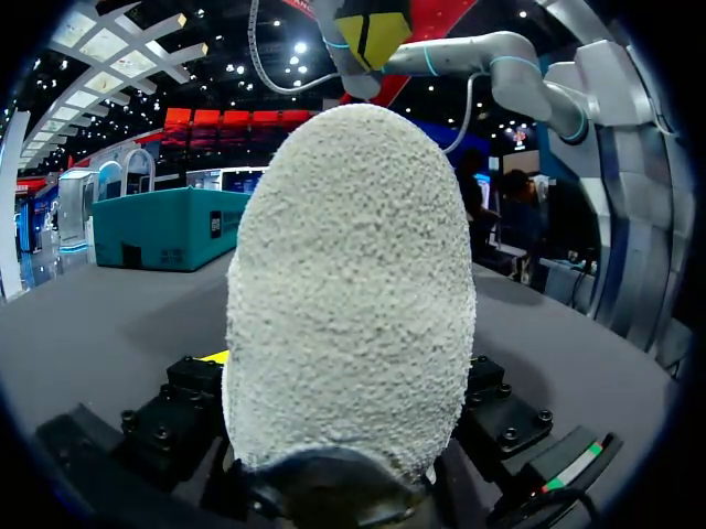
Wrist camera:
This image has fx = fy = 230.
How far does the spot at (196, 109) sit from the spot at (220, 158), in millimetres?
approx. 1638 mm
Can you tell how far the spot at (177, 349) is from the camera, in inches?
approx. 5.6 in
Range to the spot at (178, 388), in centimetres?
approx. 5.5 cm
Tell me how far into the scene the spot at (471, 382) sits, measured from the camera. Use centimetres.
approx. 6.4 cm
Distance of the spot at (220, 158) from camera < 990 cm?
yes
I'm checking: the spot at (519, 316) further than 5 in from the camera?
yes
